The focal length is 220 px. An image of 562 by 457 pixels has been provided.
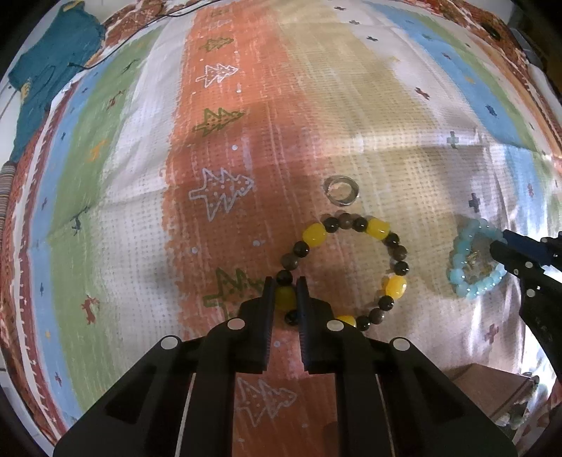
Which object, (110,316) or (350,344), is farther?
(110,316)

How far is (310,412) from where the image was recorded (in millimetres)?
101

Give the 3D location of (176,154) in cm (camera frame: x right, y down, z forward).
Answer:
(-8.0, -5.7, 13.9)

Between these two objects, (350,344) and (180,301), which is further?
(180,301)

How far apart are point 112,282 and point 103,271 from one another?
0.014 metres

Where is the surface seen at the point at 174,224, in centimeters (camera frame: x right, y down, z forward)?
(-7.2, -0.5, 12.7)

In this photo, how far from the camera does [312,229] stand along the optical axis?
0.407ft

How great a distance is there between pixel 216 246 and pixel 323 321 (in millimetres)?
77

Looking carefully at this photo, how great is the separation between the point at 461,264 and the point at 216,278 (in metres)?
0.166

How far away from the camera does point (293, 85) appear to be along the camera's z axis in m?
0.152

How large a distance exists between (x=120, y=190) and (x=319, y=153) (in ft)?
0.510

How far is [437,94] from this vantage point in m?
0.146

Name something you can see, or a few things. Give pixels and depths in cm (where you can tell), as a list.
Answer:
- silver ring (339,190)
- teal garment (49,81)
- striped patterned cloth (217,148): 13.8 cm

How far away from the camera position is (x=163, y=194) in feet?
0.432

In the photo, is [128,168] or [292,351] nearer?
[292,351]

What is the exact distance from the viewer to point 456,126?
0.440 feet

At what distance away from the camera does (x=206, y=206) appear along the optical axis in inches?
5.12

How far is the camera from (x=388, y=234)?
12.3cm
